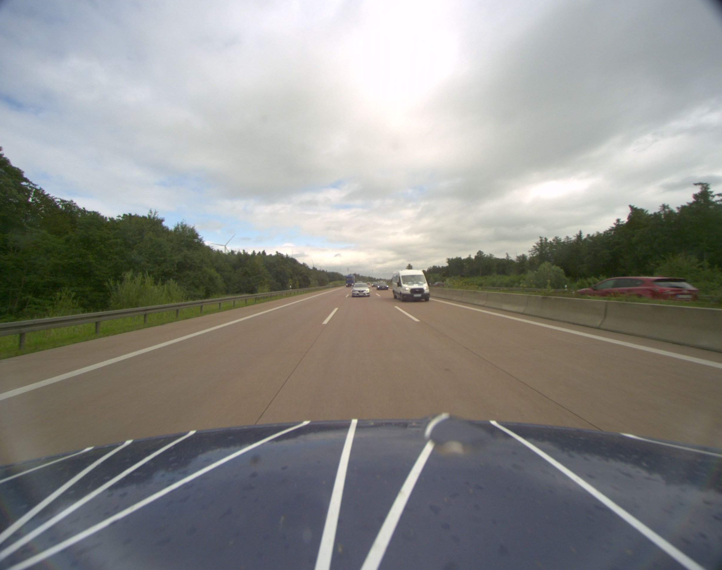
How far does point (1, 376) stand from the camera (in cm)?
517

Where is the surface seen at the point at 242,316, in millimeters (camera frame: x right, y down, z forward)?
(-6260, 1647, 14055)

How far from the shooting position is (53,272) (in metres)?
34.7

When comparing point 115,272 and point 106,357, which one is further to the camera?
point 115,272

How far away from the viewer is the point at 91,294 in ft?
107

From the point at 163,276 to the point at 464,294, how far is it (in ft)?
131

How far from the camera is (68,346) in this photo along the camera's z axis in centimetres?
786

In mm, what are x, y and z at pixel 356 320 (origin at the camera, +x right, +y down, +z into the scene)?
(-207, 1507, 11316)

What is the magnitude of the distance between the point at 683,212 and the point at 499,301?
311 ft

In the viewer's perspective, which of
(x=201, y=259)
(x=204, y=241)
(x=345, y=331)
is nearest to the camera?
(x=345, y=331)

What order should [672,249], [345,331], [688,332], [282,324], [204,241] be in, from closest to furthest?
1. [688,332]
2. [345,331]
3. [282,324]
4. [204,241]
5. [672,249]

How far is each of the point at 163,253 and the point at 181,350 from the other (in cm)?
3896

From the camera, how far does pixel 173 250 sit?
4246 cm

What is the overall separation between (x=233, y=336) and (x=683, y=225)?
113 meters

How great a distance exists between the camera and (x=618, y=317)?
24.2 ft

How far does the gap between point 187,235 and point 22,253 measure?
19.0m

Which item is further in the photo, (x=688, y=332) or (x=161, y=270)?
(x=161, y=270)

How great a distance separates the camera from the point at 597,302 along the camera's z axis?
8.77 m

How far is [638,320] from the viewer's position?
6875 millimetres

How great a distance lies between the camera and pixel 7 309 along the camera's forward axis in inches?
1242

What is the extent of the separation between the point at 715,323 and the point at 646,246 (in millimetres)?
104009

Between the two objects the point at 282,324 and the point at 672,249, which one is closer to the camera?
the point at 282,324

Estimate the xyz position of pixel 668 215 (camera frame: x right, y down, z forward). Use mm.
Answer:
(85493, -19178, 76999)
